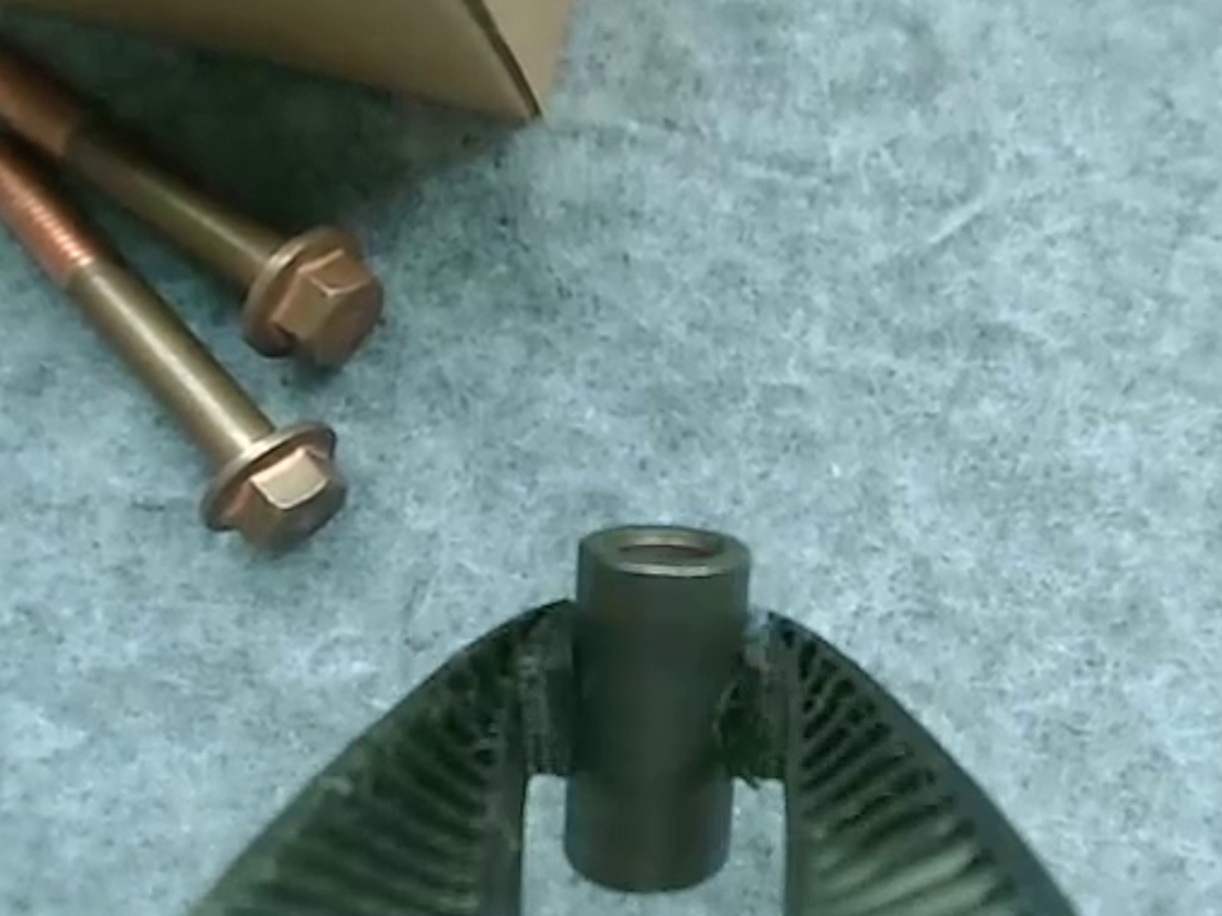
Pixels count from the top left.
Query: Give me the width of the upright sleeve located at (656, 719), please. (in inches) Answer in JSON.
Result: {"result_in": 0.6}
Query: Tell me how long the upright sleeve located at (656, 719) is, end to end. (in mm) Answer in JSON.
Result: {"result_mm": 38}
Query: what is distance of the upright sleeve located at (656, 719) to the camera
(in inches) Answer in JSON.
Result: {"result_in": 4.3}
